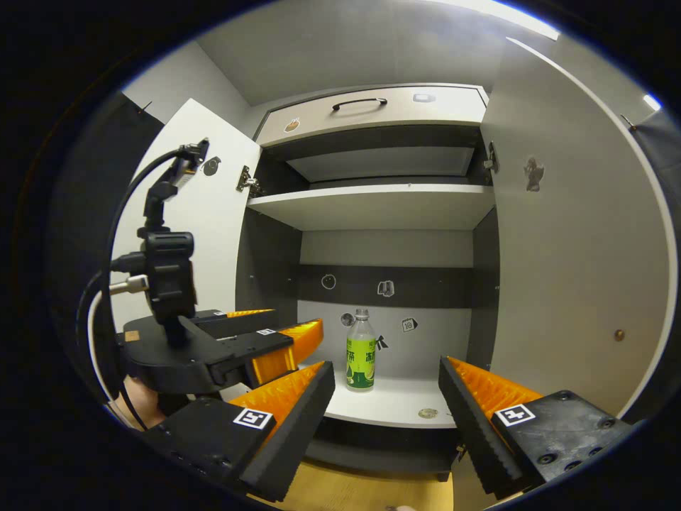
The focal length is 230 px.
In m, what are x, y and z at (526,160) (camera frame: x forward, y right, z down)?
(0.165, 0.195, -0.124)

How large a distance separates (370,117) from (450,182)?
1.072 feet

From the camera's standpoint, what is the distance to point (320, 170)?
61.5 centimetres

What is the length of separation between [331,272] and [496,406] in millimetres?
575

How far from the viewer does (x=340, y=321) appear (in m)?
0.597

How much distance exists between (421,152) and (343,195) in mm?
249

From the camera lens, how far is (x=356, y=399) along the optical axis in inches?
14.86

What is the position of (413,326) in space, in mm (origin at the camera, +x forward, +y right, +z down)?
(527, 180, 205)

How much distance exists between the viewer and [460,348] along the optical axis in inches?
18.67

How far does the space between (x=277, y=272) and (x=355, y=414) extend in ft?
1.374

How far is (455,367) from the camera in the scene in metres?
0.111

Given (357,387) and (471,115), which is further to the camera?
(357,387)

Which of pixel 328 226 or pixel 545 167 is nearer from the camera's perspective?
pixel 545 167

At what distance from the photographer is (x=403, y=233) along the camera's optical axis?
578 millimetres

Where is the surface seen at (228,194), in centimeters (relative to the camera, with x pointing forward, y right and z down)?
(38.8, -22.3, -13.3)

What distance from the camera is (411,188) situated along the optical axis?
34.3 centimetres

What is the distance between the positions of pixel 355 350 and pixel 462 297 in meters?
0.302

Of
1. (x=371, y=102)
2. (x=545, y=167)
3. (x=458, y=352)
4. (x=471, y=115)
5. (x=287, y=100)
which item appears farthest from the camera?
(x=287, y=100)

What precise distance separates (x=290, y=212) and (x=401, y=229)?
0.291m

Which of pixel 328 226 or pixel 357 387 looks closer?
pixel 357 387

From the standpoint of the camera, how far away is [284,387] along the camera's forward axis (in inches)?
4.09

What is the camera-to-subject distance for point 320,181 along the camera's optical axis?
69.6cm

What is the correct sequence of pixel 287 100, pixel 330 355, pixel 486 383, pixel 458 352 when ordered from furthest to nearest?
pixel 287 100 → pixel 330 355 → pixel 458 352 → pixel 486 383
